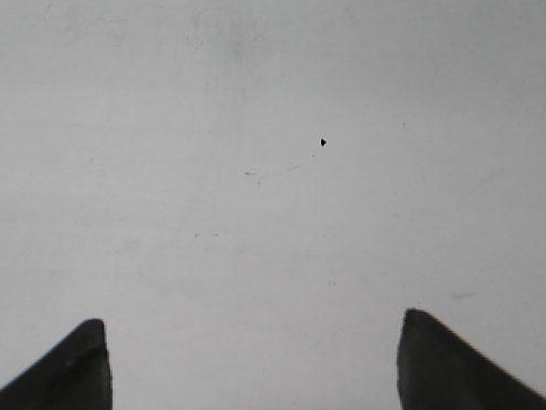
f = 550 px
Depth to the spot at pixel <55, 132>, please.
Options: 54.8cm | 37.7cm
37.7cm
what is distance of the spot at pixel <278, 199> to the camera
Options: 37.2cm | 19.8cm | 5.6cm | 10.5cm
37.2cm
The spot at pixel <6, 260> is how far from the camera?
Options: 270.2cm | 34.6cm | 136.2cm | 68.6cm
34.6cm
